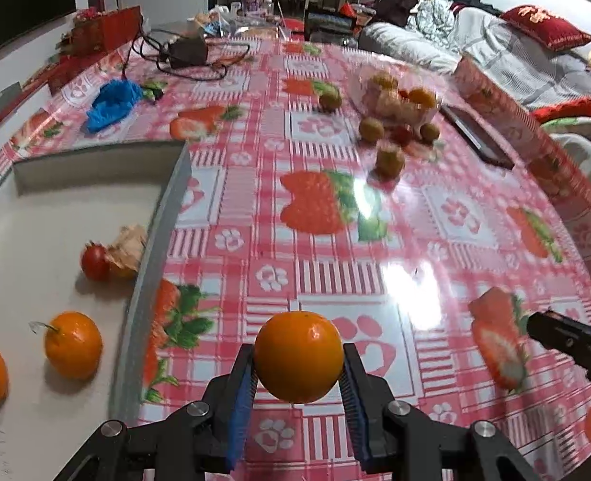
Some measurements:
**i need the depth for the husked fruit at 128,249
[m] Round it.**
Roughly 0.15 meters.

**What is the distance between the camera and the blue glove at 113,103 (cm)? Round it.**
Estimated at 30 centimeters.

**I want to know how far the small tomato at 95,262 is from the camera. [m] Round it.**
Looks like 0.15 meters.

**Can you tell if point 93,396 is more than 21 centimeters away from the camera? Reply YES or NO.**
NO

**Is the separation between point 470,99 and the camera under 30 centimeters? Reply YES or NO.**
NO

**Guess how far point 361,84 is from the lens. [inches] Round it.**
It's roughly 12 inches from the lens.

